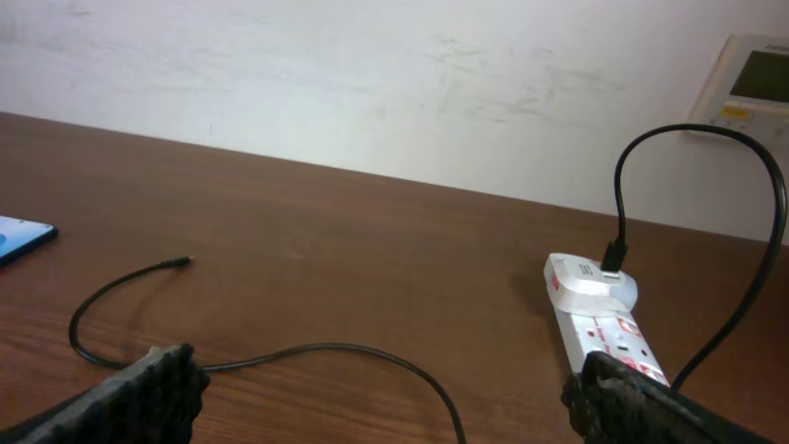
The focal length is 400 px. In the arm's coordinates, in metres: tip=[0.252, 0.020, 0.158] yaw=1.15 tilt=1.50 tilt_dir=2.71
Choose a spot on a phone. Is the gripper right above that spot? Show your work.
Phone: at (26, 234)
Where the gripper would land: below the picture
Offset right in the picture ≈ -0.332 m
Offset up in the picture ≈ 0.255 m
Picture right, in the arm's axes = (cos(yaw), sin(yaw)) = (cos(1.15), sin(1.15)) = (0.408, 0.913)
Picture up, in the arm's axes = (-sin(yaw), cos(yaw)) = (-0.913, 0.408)
Move = offset right × picture right + offset up × picture up = -0.332 × (0.408, 0.913) + 0.255 × (-0.913, 0.408) = (-0.368, -0.199) m
Goal = tip + move = (0.252, 0.020) + (-0.368, -0.199) = (-0.116, -0.179) m
Length of the move = √((-0.368)² + (-0.199)²) = 0.418 m
Lined up (within 0.02 m)? 0.418 ≥ 0.02, so no
